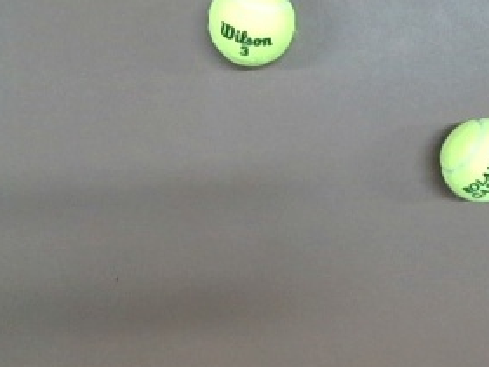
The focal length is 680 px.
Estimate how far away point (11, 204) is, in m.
0.60
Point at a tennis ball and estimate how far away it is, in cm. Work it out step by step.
Location: (251, 9)
Opposite edges: (209, 21), (294, 21)
Size in the image = 294 - 209 = 85 px
Physical size: about 6.6 cm
Distance from the camera = focal length * physical size / size in the image = 680 * 6.6 / 85 = 52.8 cm
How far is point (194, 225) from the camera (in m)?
0.60
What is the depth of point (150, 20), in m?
0.56
